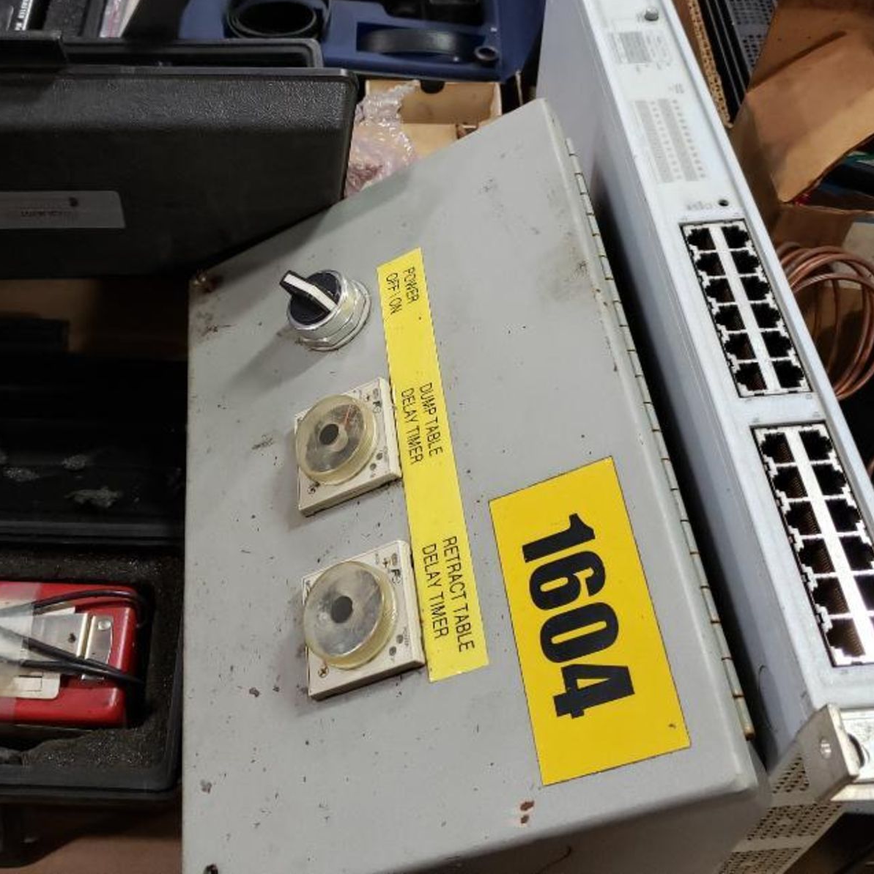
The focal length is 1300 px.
Query: I'm trying to tell which is farther from the camera, the point at [853, 66] or the point at [518, 200].
a: the point at [518, 200]
b: the point at [853, 66]
Result: b
Query: Say whether the yellow tag at [431, 476] is located less than 30 cm from the camera that shot this.
a: No
b: Yes
Result: a
Query: The red device in case at [0, 707] — depth?
a: 157.0 cm
b: 77.6 cm
Result: b
